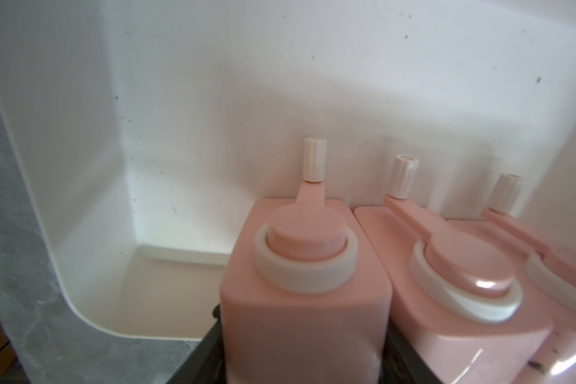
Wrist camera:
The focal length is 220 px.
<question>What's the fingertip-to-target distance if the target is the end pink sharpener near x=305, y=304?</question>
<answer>3.9 centimetres</answer>
